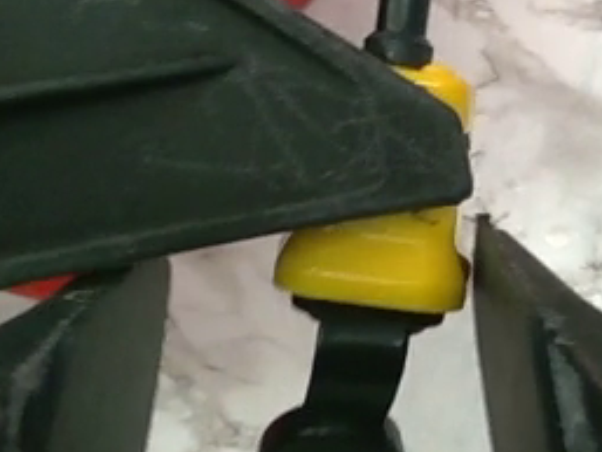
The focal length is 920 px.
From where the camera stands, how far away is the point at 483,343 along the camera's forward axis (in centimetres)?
14.4

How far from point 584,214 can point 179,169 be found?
0.26 metres

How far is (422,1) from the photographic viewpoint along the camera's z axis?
0.13 m

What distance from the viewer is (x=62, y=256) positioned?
121 millimetres

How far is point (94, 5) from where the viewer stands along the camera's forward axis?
0.12 m

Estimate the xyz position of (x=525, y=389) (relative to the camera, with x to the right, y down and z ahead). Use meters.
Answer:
(0.026, 0.019, 0.109)

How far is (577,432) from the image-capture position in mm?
84

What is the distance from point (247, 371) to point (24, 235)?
28.3 centimetres

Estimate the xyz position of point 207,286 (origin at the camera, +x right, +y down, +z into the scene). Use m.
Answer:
(-0.042, 0.027, 0.431)

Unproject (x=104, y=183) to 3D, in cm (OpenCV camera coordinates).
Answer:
(-2.6, -0.6, 12.5)

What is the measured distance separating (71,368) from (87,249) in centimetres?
2.4

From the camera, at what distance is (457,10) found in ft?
1.36

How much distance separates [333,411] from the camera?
0.446ft

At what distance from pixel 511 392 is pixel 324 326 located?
0.097 feet

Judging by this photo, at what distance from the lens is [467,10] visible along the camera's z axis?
412 millimetres

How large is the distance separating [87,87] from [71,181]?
13 millimetres

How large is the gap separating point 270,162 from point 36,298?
1.263ft

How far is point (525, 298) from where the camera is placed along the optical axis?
11.2 cm
